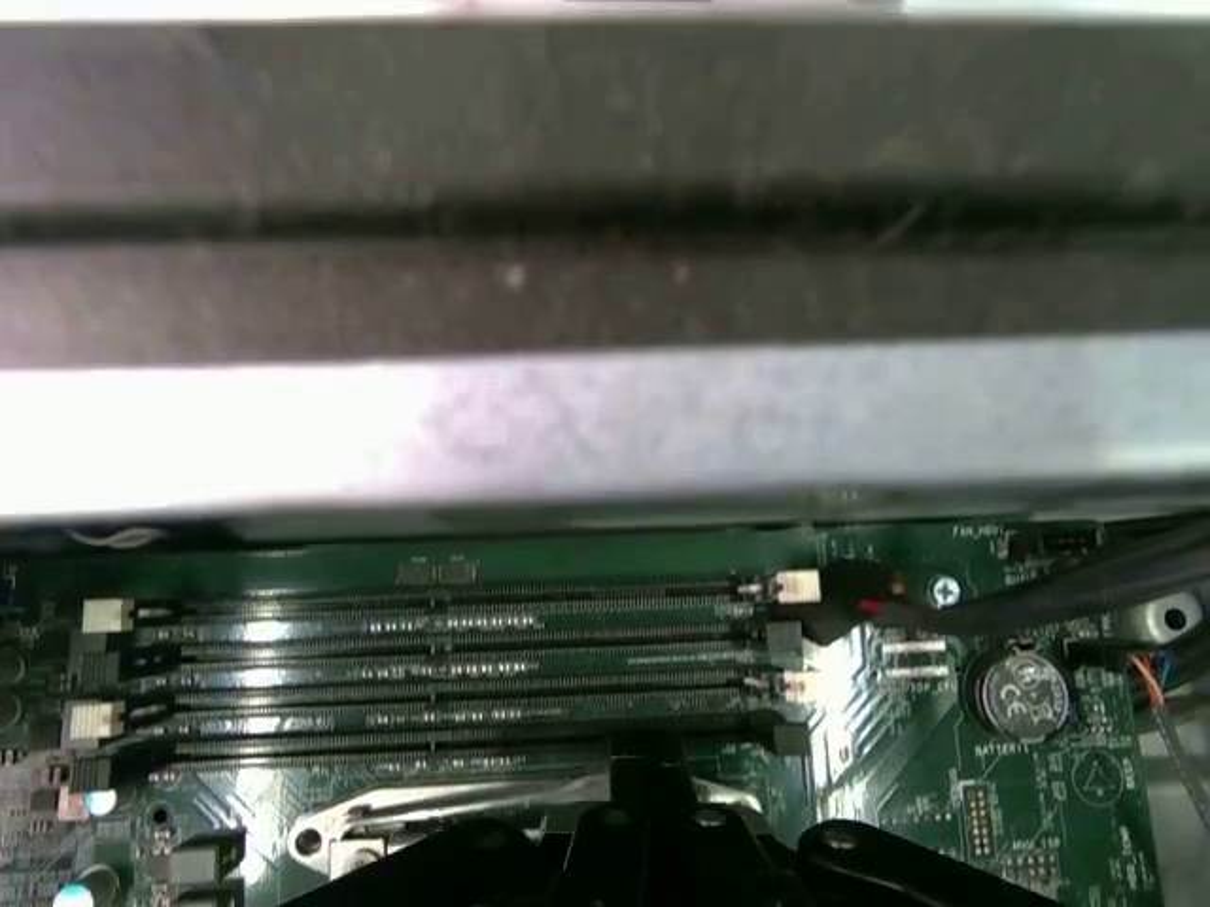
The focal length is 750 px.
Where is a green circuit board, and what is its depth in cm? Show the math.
Location: (333, 671)
Endpoints: (19, 715), (1131, 715)
Size in the image = 1131 - 19 = 1112 px
Real size ≈ 25.3 cm
Distance from the camera = focal length * real size / size in the image = 750 * 25.3 / 1112 = 17.1 cm
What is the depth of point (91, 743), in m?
0.15
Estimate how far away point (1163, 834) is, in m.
0.17
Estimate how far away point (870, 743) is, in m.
0.17
